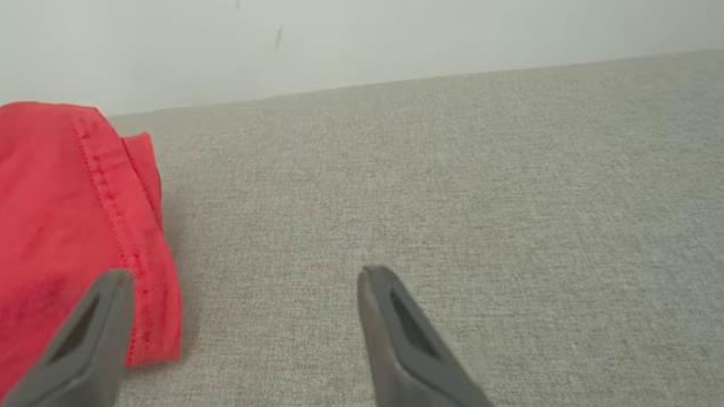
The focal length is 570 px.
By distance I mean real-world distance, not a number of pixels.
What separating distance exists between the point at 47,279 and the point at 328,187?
13.7 centimetres

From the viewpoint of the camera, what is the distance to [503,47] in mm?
552

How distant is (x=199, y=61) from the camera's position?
0.564 meters

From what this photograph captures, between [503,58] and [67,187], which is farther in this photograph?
[503,58]

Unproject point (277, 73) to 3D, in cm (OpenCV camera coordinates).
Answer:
(-8.3, -12.8, 56.8)

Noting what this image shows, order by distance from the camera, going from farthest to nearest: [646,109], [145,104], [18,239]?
[145,104] > [646,109] > [18,239]

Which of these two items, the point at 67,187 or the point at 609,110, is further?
the point at 609,110

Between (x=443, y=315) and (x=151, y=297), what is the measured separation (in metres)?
0.101

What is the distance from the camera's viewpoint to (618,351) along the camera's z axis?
0.184 metres

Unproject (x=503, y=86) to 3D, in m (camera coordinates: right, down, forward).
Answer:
(0.083, -0.069, 0.367)

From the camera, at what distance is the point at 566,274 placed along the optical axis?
213mm

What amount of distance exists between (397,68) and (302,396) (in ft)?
1.422

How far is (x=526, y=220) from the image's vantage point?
0.241 meters

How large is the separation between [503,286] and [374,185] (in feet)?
0.283

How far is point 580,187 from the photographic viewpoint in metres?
0.259

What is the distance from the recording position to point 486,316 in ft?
0.649

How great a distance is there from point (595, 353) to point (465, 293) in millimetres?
45

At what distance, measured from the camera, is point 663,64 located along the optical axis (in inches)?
15.11

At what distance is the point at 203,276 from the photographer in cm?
22.6

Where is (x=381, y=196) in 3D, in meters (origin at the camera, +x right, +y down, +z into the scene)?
(0.008, -0.003, 0.264)

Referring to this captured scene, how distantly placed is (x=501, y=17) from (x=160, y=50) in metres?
0.318

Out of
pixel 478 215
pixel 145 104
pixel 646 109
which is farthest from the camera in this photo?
pixel 145 104

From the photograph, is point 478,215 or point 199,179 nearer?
point 478,215
